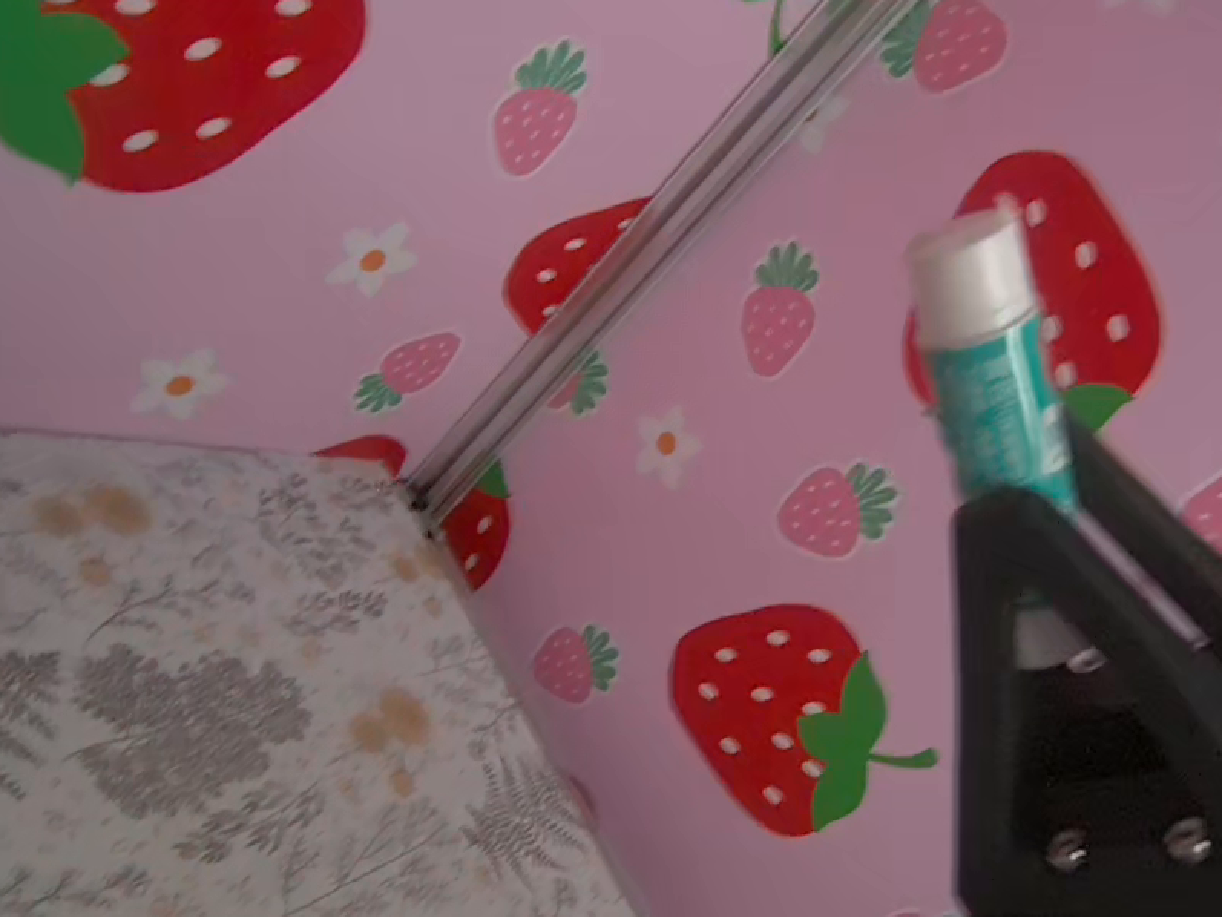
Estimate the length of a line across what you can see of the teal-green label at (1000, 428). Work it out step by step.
Actual span ≈ 1.9 cm
Edge pixels: (946, 444), (1063, 411)
Span in pixels = √((1063 - 946)² + (444 - 411)²) = 122 px
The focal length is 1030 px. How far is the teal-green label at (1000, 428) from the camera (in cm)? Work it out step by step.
Distance from the camera = focal length · actual span / span in pixels = 1030 · 1.9 / 122 = 16.0 cm
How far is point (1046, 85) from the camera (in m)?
0.67
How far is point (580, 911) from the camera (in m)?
0.72
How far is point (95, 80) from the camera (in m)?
0.49
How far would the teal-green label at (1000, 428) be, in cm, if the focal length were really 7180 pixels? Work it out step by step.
Distance from the camera = focal length · actual span / span in pixels = 7180 · 1.9 / 122 = 111.8 cm
